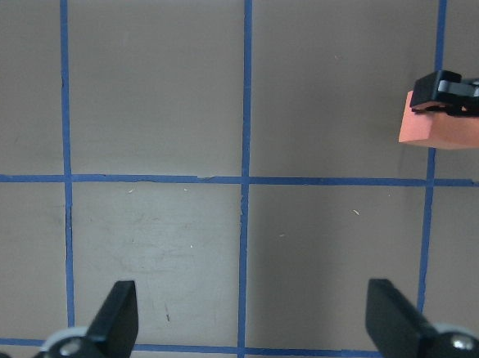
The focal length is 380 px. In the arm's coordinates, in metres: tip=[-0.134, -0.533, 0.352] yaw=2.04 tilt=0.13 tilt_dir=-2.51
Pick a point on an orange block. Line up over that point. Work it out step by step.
Orange block: pixel (438, 130)
Going straight down, the gripper lands at: (244, 203)
Error right in the image ≈ 0.190 m
Error up in the image ≈ 0.082 m
Image right, in the arm's axes = (cos(yaw), sin(yaw)) = (cos(2.04), sin(2.04)) = (-0.452, 0.892)
Image up, in the arm's axes = (-sin(yaw), cos(yaw)) = (-0.892, -0.452)
Move = error right × image right + error up × image up = 0.190 × (-0.452, 0.892) + 0.082 × (-0.892, -0.452) = (-0.159, 0.132) m
Target = tip + move = (-0.134, -0.533) + (-0.159, 0.132) = (-0.293, -0.401) m
Distance to move = √((-0.159)² + 0.132²) = 0.207 m
Lined up to begin with (within 0.02 m)? 0.207 ≥ 0.02, so no
